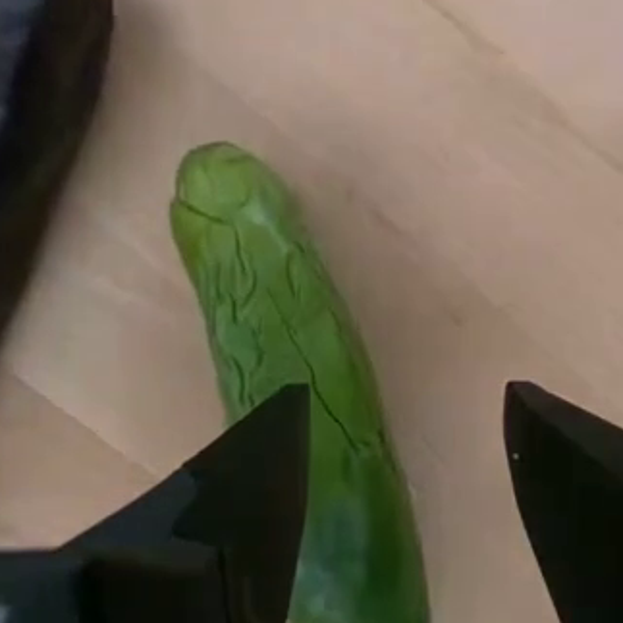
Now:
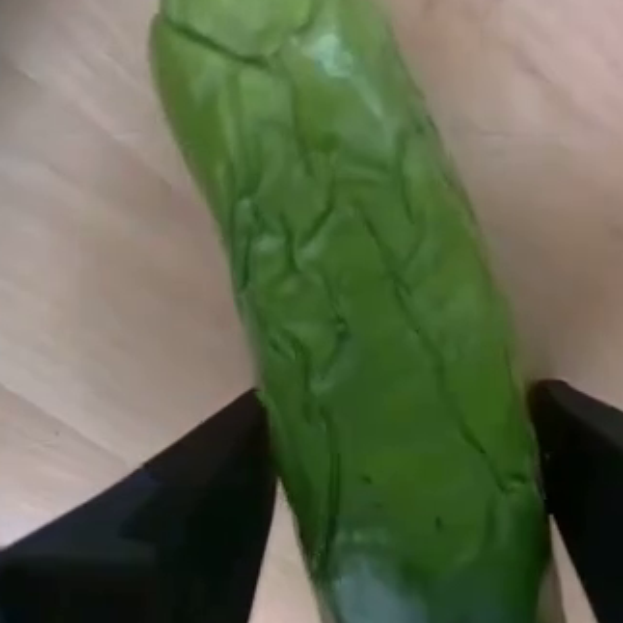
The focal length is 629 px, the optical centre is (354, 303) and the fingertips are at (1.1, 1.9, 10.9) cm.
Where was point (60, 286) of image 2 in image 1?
[111, 349]
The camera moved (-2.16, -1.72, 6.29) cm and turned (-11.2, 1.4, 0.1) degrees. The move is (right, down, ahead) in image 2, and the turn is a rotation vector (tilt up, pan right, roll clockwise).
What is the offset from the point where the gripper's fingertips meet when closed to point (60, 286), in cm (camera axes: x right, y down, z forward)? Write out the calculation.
Same point in image 1: (111, 349)
Lens distortion: small
Corrected for the turn = (111, 349) rotated by (11.2, -1.4, -0.1) degrees = (92, 226)
Shift in y = 226 − 286 = -60 px
Pixels from centre = 226 − 303 = -77 px
Depth = (focal length × move down − pixels from centre × move ahead) / shift = (629 × (-1.72) − (-77) × 6.29) / (-60) = (-1081.88 − (-484.33)) / (-60) = -597.55 / (-60) = 10.0 cm
Right of the camera = (x − centre x) × depth / focal length = (60 − 354) × 10.0 / 629 = -4.7 cm
Down from the camera = (y − centre y) × depth / focal length = (286 − 303) × 10.0 / 629 = -0.3 cm
Offset = (right, down, depth) − fingertips = (-4.7, -0.3, 10.0) − (1.1, 1.9, 10.9) = (-5.8, -2.2, -0.9) cm
Between the fingers? no
